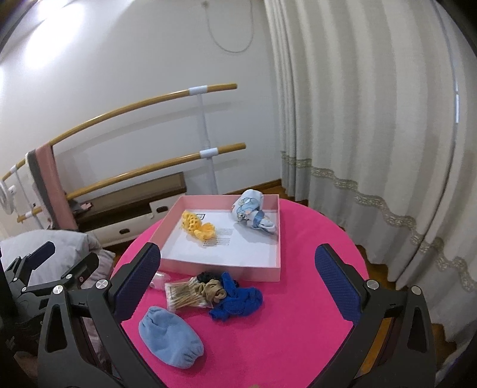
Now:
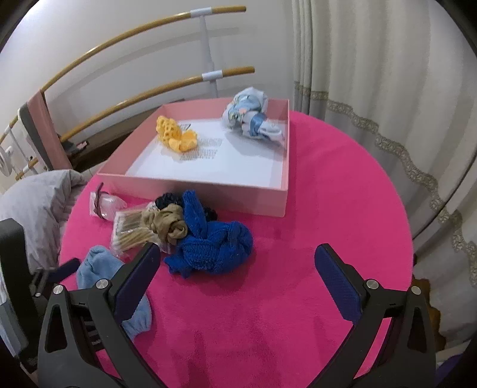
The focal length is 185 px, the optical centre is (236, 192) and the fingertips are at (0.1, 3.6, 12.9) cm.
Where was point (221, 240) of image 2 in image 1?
[246, 297]
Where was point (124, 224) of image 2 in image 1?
[177, 292]
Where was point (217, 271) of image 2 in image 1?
[244, 314]
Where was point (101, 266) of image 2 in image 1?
[160, 319]
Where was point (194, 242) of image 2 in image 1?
[231, 300]
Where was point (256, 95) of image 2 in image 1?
[256, 198]
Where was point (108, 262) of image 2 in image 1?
[166, 317]
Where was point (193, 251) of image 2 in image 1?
[231, 305]
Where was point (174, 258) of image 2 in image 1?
[217, 310]
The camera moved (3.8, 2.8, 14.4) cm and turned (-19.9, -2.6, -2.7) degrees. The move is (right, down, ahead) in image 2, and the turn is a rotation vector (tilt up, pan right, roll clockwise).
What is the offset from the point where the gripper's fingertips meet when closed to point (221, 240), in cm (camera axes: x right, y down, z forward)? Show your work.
Same point in image 1: (246, 297)
Lens distortion: large, but it has little effect on this depth
With the camera's turn undone = (246, 297) rotated by (19.9, 2.6, 2.7) degrees = (250, 224)
Disparity in x = 250 − 221 = 29 px
Pixels from centre = 250 − 236 = 14 px
Depth = (focal length × move right − pixels from centre × move ahead) / disparity = (185 × 3.8 − 14 × 14.4) / 29 = (703 − 201.6) / 29 = 501.4 / 29 = 17.3 cm
Right of the camera = (x − centre x) × depth / focal length = (221 − 236) × 17.3 / 185 = -1.4 cm
Down from the camera = (y − centre y) × depth / focal length = (240 − 192) × 17.3 / 185 = 4.5 cm
Offset = (right, down, depth) − fingertips = (-1.4, 4.5, 17.3) − (0.1, 3.6, 12.9) = (-1.5, 0.9, 4.4) cm
If I closed now, would that point be between the fingertips? no
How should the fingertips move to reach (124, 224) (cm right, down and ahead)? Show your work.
Same point in image 1: (177, 292)
Lens distortion: too large to triangulate
Depth by eye ≈ 19.7 cm
Right of the camera ≈ -13.9 cm
Down from the camera ≈ 4.0 cm
Offset = (right, down, depth) − fingertips = (-13.9, 4.0, 19.7) − (0.1, 3.6, 12.9) = (-14.0, 0.4, 6.8) cm
If I closed now, would that point be between the fingertips? no
